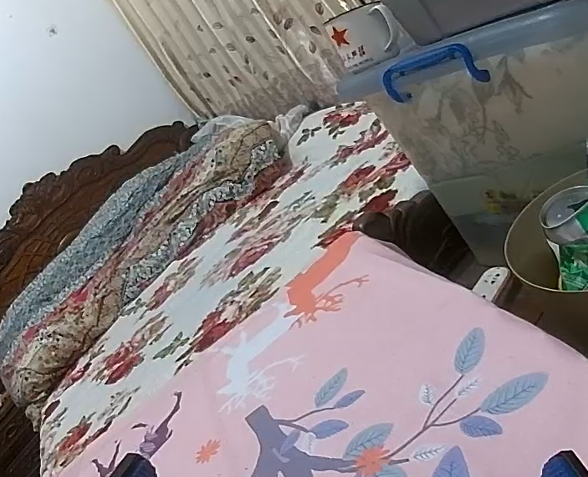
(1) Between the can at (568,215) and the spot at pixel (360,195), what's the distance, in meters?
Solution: ~0.706 m
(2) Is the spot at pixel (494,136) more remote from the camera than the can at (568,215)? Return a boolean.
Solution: True
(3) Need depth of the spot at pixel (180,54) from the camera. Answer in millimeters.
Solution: 2475 mm, roughly.
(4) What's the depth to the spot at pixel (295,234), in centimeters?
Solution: The spot at pixel (295,234) sits about 114.9 cm away.
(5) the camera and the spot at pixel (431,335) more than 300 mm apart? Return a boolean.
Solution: True
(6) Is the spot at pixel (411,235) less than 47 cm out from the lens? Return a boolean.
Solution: False
